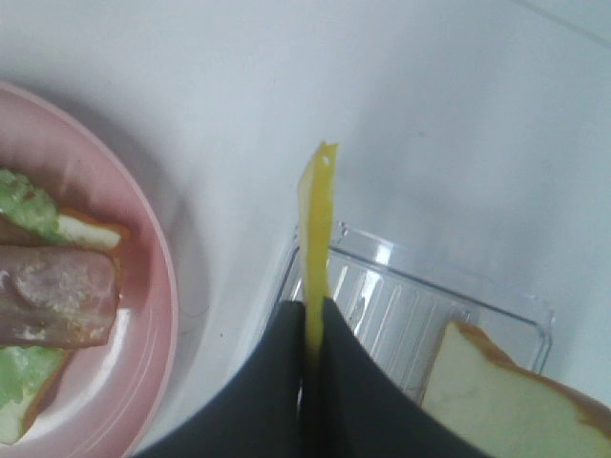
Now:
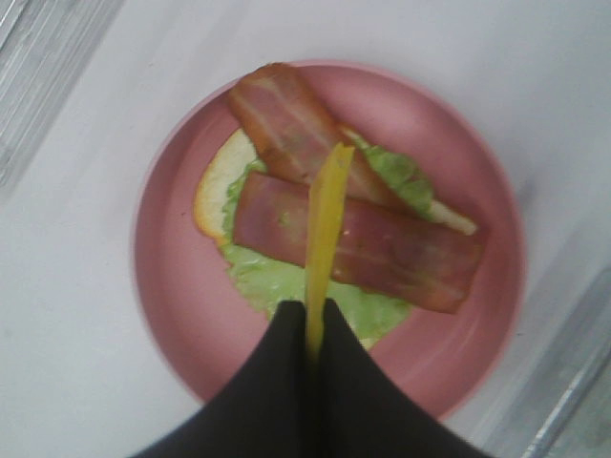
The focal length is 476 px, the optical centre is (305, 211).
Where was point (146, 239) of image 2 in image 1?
out of view
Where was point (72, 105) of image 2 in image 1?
out of view
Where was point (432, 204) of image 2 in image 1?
[60, 221]
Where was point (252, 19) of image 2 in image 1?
out of view
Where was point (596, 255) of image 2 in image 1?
[283, 232]
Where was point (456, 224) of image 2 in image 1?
[96, 239]
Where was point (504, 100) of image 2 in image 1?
[143, 83]
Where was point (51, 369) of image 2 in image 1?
out of view
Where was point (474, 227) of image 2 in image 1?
[118, 235]
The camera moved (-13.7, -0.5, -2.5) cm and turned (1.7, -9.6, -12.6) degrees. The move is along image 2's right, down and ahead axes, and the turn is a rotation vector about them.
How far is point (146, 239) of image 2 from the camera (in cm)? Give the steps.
Same point in image 1: out of view, so can't triangulate
Estimated depth ≈ 25.4 cm
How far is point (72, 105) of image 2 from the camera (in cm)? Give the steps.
Same point in image 1: out of view, so can't triangulate
Estimated depth ≈ 28.1 cm
